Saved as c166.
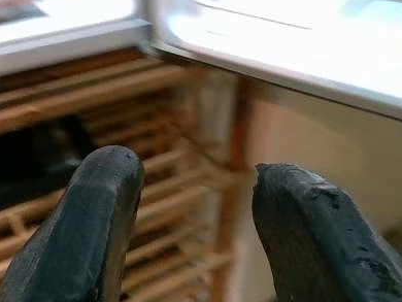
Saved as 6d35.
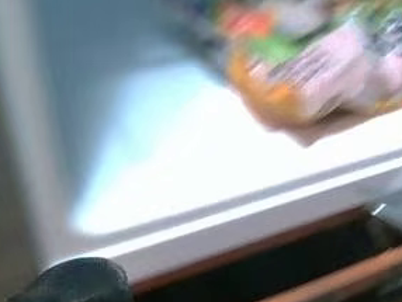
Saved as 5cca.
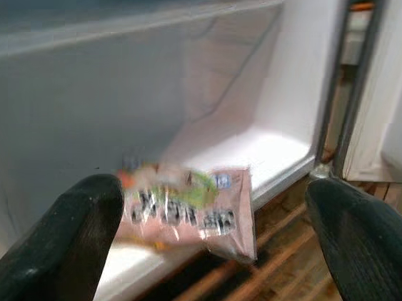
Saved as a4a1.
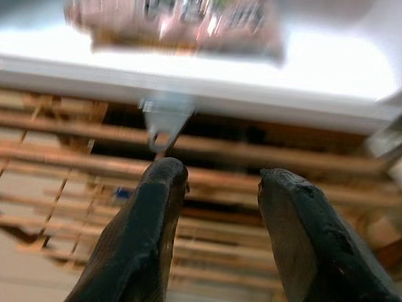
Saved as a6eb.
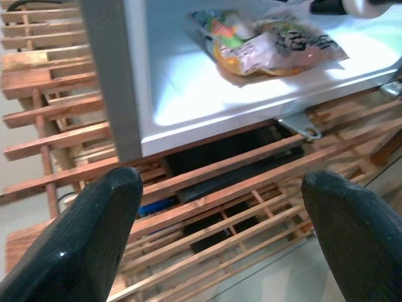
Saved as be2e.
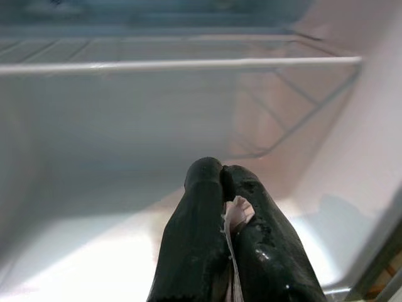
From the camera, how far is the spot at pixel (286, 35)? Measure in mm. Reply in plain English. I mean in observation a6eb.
Looks like 275 millimeters.
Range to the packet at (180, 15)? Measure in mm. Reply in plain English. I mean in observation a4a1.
It's about 174 millimeters away.
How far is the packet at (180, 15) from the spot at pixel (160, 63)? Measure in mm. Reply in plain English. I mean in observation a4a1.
It's about 34 millimeters.
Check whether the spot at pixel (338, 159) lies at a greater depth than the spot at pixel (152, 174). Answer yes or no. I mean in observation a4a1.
yes
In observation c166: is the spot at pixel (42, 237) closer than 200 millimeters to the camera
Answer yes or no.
yes
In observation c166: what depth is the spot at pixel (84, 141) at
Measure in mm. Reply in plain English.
The camera is 523 millimeters from the spot at pixel (84, 141).
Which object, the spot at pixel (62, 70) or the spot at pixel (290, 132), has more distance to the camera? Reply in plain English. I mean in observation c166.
The spot at pixel (290, 132) is farther.
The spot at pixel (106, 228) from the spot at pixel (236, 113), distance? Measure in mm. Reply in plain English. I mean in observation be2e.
Around 209 millimeters.
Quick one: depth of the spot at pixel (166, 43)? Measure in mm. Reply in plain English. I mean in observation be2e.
Estimated at 248 millimeters.
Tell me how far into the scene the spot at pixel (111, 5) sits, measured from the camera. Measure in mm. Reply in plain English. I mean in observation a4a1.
Looks like 170 millimeters.
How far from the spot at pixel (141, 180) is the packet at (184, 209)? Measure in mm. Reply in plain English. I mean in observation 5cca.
58 millimeters
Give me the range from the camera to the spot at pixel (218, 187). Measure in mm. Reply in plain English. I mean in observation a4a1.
174 millimeters, roughly.
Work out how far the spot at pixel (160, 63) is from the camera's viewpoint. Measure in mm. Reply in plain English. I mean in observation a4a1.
It's roughly 179 millimeters from the lens.
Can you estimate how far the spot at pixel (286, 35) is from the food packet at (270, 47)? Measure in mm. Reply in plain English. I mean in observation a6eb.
Close to 36 millimeters.
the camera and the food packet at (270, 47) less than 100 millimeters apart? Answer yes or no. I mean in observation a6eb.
no
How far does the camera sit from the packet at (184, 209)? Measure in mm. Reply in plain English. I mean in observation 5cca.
The packet at (184, 209) sits about 262 millimeters away.
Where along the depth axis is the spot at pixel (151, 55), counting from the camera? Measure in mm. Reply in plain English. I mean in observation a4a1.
The depth is 181 millimeters.
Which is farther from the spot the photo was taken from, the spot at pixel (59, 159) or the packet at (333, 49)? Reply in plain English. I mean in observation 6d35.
The packet at (333, 49) is the farther one.
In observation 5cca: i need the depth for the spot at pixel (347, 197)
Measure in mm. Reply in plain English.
It's 80 millimeters away.
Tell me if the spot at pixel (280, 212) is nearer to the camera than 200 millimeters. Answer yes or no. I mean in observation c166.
yes
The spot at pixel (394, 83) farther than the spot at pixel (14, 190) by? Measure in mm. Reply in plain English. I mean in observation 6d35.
Approximately 93 millimeters.
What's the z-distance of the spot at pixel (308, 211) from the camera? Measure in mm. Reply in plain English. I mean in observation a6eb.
Somewhere near 99 millimeters.
